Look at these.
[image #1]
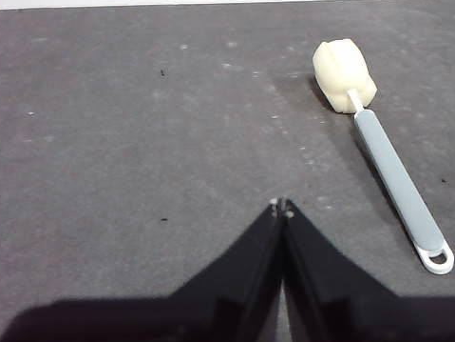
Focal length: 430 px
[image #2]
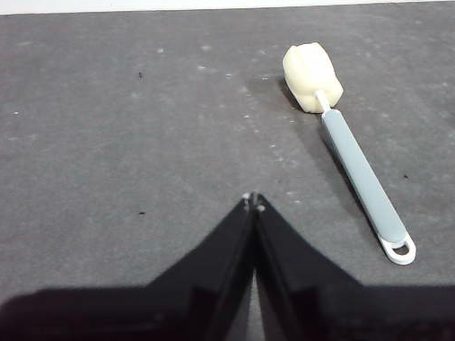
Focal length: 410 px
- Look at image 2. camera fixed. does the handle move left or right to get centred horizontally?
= left
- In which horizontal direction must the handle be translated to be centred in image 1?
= left
